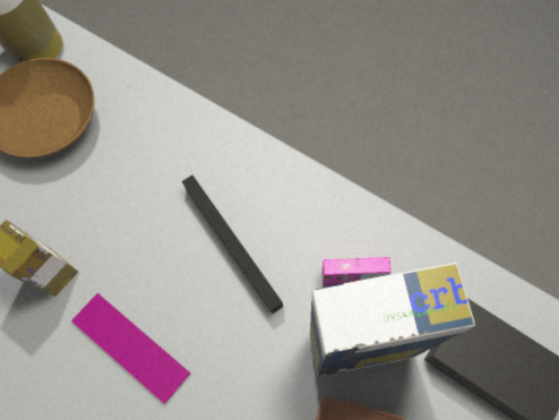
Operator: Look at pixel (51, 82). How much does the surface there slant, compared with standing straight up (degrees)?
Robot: 47
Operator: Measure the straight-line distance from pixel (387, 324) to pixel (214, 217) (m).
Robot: 0.217
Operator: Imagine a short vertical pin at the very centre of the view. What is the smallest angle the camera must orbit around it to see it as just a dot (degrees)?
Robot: 23
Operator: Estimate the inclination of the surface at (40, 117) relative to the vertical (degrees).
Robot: 90
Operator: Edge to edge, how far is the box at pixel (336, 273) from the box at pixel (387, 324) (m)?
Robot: 0.031
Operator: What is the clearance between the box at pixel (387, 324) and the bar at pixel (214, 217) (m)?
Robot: 0.032
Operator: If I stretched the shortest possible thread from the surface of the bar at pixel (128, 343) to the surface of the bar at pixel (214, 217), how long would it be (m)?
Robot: 0.081
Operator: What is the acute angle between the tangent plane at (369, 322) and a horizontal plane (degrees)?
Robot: 0
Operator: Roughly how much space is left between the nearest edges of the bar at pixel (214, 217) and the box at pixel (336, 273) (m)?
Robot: 0.038
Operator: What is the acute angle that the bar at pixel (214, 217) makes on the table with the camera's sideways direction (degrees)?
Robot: 56
